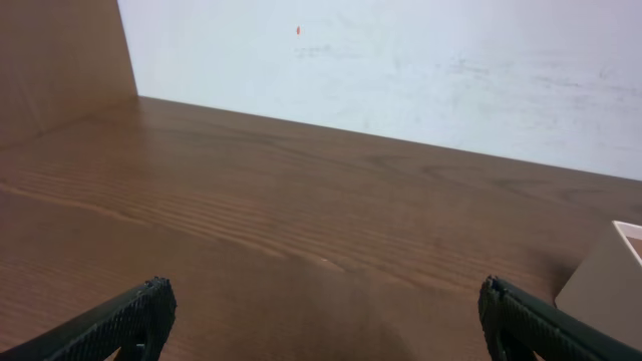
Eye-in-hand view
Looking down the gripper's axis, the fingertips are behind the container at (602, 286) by 0.12m.
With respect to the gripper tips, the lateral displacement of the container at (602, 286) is 0.22m right.
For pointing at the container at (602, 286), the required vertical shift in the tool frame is down.
